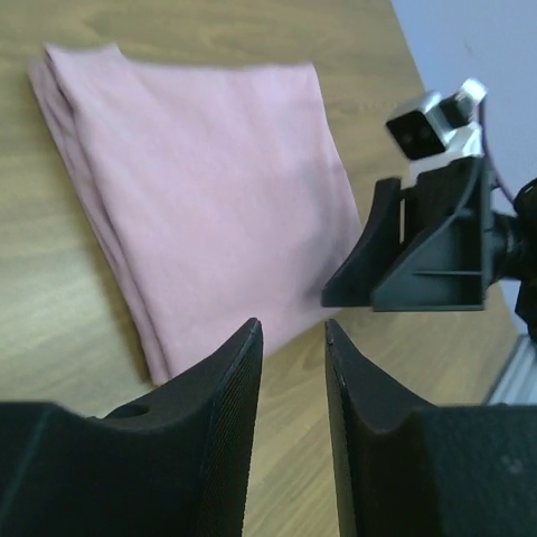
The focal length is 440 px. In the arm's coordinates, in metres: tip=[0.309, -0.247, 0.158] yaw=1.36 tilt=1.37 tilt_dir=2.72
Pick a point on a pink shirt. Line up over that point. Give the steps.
Pink shirt: at (206, 179)
Going straight down, the gripper lands at: (113, 380)
Offset right in the image ≈ 0.040 m
Offset up in the image ≈ 0.149 m
Image right, in the arm's axes = (cos(yaw), sin(yaw)) = (cos(1.36), sin(1.36)) = (0.209, 0.978)
Image up, in the arm's axes = (-sin(yaw), cos(yaw)) = (-0.978, 0.209)
Move = offset right * image right + offset up * image up = 0.040 * (0.209, 0.978) + 0.149 * (-0.978, 0.209) = (-0.137, 0.070) m
Target = tip + move = (0.309, -0.247) + (-0.137, 0.070) = (0.172, -0.177) m
Length of the move = sqrt((-0.137)^2 + 0.070^2) = 0.154 m
Lined up before moving (within 0.02 m)? 0.154 >= 0.02, so no
